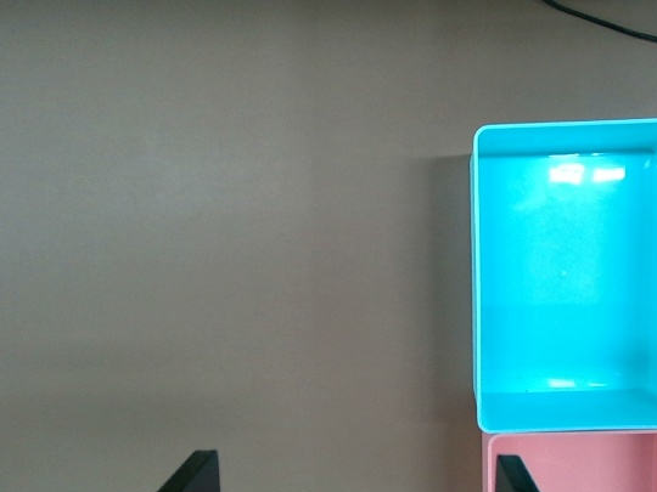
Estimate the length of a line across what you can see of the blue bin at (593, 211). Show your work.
Real size ≈ 31.8 cm
Edges: (593, 122), (598, 429)
Size in the image = √((598 − 593)² + (429 − 122)²) = 307 px
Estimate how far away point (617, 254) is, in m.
0.569
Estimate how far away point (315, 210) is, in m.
0.578
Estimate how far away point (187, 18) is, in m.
0.559
